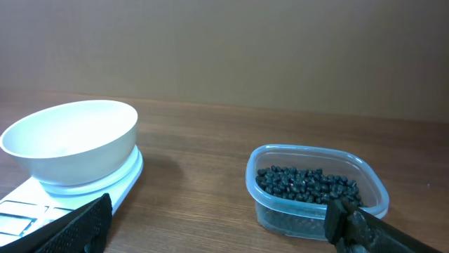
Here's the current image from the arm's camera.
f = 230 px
> If this photo were flipped left-to-right, on which side would the scale at column 39, row 202 appear, right or left?
(1) left (2) right
(2) right
> To spot the bowl at column 69, row 143 near the end of an edge-to-edge sweep of the photo, should the sweep begin at the left or right edge?
(1) left (2) right
(2) right
